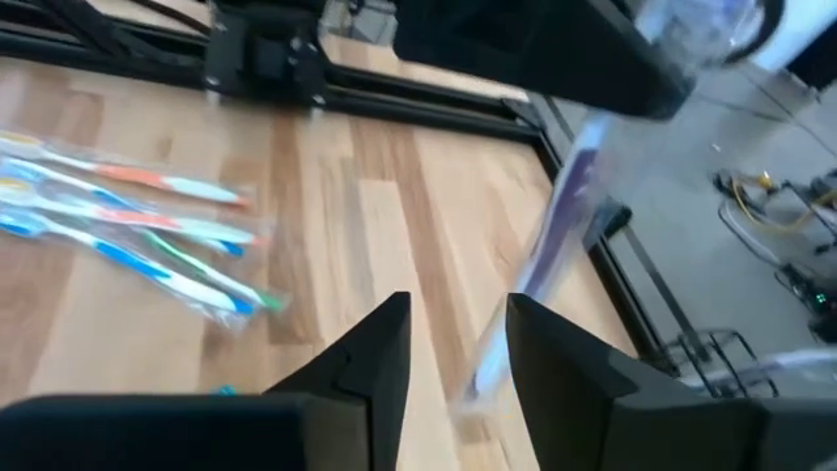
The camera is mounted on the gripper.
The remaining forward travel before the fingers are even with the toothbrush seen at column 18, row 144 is 9.4 in.
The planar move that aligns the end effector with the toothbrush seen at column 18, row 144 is 12.8 in to the left and 0.3 in up.
